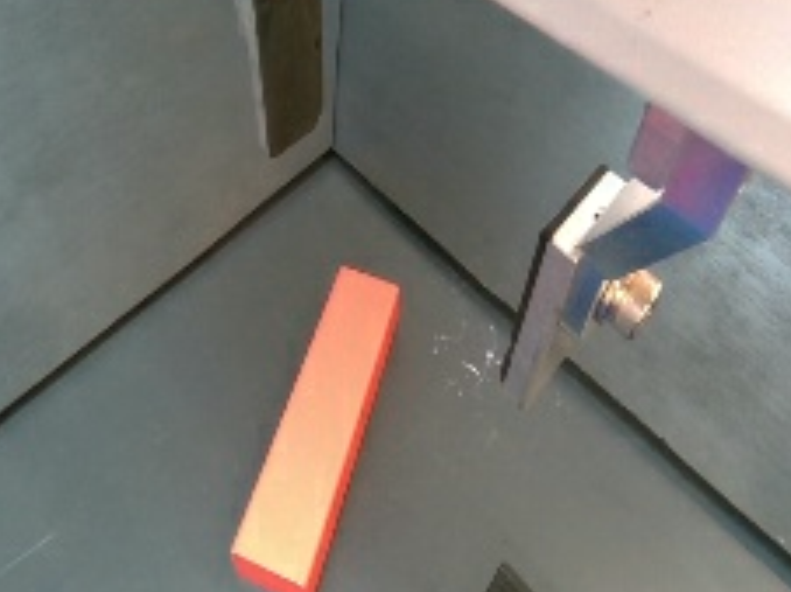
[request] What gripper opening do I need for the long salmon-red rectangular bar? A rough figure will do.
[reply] About 4 cm.
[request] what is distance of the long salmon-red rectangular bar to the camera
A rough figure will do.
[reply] About 29 cm.
